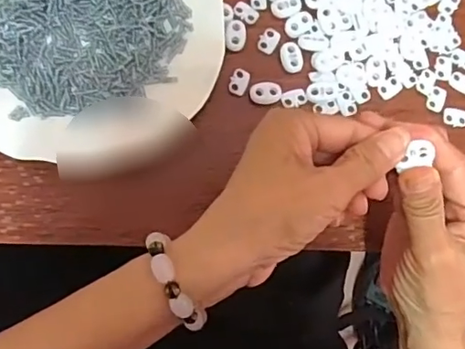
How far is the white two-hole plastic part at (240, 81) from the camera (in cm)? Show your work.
Endpoints: (243, 69), (234, 95)
Physical size ~ 2.0 cm
Apparent size = sqrt((243 - 234)**2 + (95 - 69)**2) = 28 px
Focal length ~ 540 px
Distance from the camera = focal length * physical size / apparent size = 540 * 2.0 / 28 = 38.6 cm
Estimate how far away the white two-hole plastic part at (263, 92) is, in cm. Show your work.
Endpoints: (249, 93), (282, 93)
Physical size ~ 2.4 cm
Apparent size = 282 - 249 = 33 px
Distance from the camera = focal length * physical size / apparent size = 540 * 2.4 / 33 = 39.3 cm
